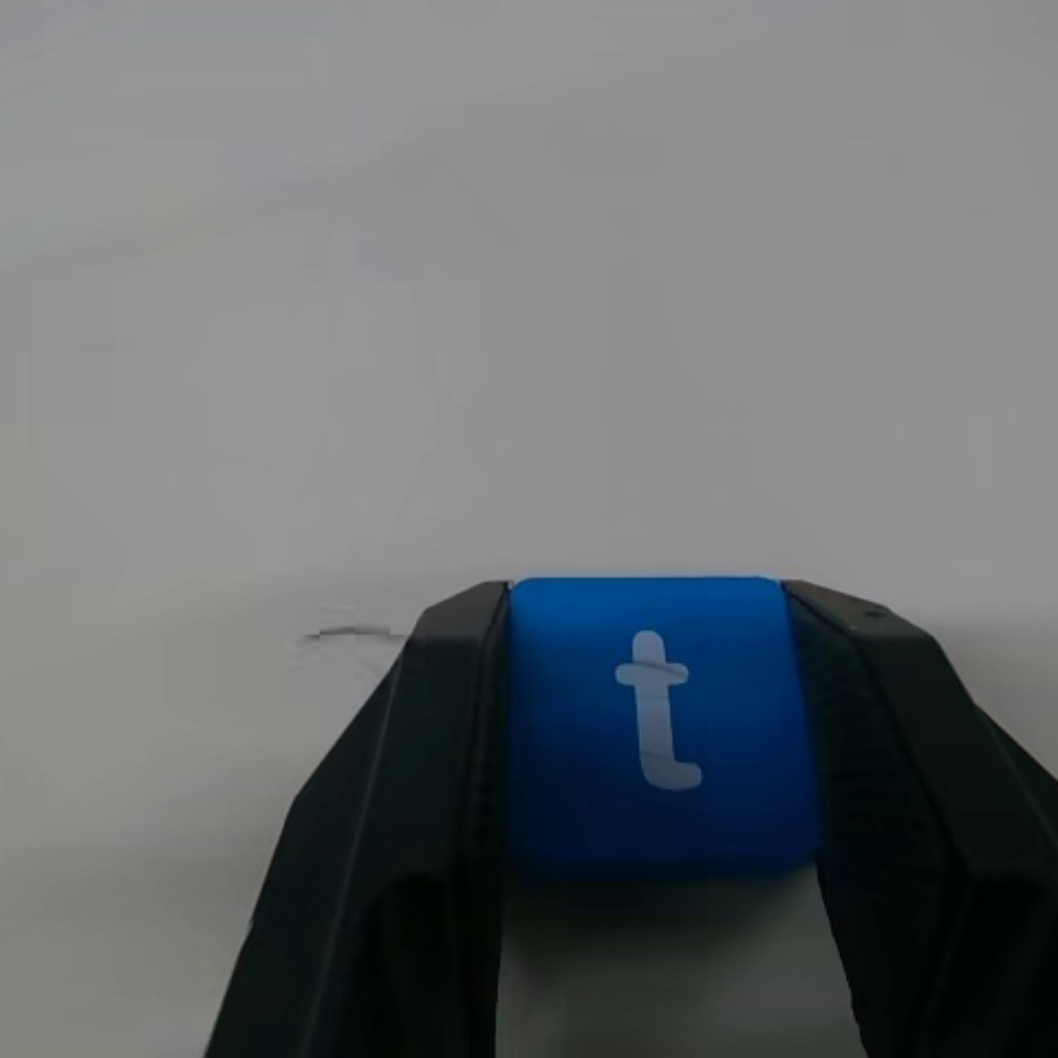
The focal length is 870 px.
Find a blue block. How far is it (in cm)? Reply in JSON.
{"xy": [657, 710], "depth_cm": 8.8}
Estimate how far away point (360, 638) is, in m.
0.106
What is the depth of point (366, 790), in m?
0.063
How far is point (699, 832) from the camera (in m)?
0.083
